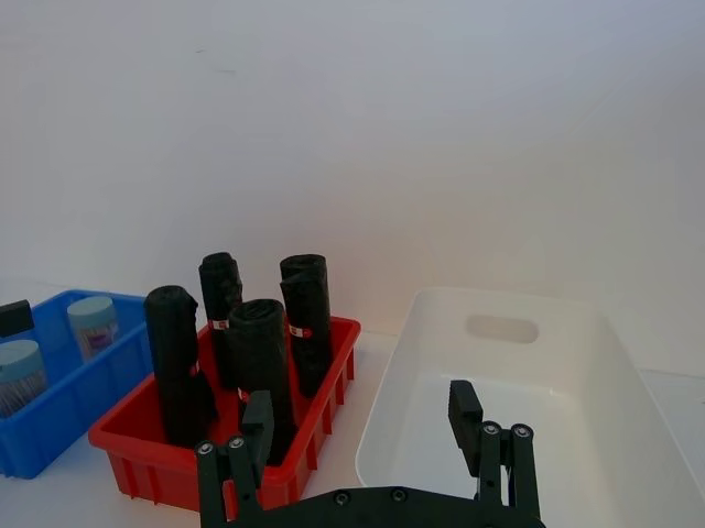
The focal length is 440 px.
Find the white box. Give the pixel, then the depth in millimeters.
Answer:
(550, 386), 478 millimeters

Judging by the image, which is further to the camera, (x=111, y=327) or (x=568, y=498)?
(x=111, y=327)

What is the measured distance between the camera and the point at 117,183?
652mm

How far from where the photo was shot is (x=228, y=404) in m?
0.482

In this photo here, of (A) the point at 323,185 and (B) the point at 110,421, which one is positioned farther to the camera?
(A) the point at 323,185

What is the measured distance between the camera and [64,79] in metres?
0.609

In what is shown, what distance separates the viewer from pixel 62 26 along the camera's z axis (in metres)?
0.580

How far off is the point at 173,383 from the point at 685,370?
0.576m

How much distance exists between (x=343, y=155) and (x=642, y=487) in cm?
43.3

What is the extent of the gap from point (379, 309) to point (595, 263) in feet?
0.901

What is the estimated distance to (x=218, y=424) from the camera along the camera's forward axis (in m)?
0.449

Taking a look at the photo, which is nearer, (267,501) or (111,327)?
(267,501)

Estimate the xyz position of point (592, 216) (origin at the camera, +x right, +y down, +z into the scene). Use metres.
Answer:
(0.269, -0.054, 0.480)

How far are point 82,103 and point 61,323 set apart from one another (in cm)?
31.3

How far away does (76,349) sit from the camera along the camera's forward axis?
22.87 inches

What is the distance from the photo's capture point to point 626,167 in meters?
0.452

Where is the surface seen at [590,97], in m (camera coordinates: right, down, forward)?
(0.244, -0.170, 0.437)

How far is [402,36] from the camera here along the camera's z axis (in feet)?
1.536
